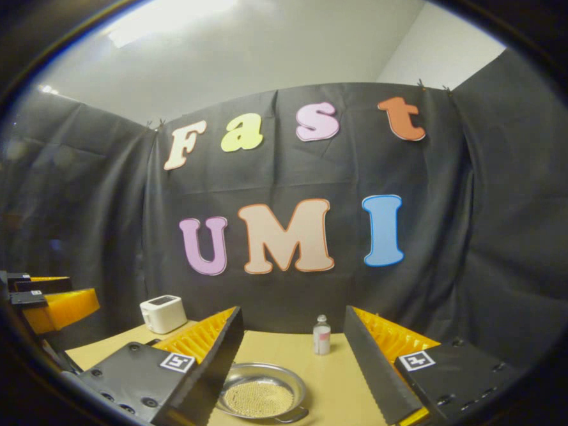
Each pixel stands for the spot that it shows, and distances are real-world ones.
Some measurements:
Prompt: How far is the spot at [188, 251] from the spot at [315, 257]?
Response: 0.619 m

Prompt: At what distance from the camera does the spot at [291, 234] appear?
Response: 0.827 m

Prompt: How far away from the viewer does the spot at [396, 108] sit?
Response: 0.772 m

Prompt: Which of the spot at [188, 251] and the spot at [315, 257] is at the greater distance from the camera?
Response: the spot at [188, 251]

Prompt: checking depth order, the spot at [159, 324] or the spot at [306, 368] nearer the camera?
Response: the spot at [306, 368]

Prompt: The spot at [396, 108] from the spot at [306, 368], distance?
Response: 1.298 m

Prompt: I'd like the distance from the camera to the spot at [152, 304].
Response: 0.681 m

